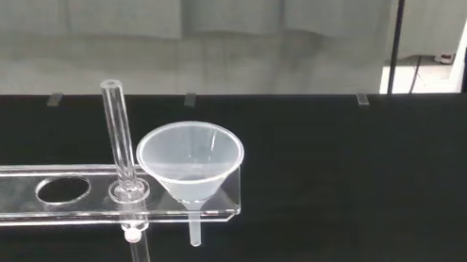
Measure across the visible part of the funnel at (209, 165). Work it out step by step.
Physical size ≈ 7.7 cm
Endpoints: (168, 193), (241, 145)
Apparent size = √((241 - 168)² + (193 - 145)²) = 87 px
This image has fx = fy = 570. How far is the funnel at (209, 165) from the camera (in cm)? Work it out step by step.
Depth = focal length · physical size / apparent size = 570 · 7.7 / 87 = 50.4 cm
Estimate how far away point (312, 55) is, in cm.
122.4
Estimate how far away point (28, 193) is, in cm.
50.3
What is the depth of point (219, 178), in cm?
47.4
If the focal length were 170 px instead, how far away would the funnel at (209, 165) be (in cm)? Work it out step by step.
Depth = focal length · physical size / apparent size = 170 · 7.7 / 87 = 15.0 cm
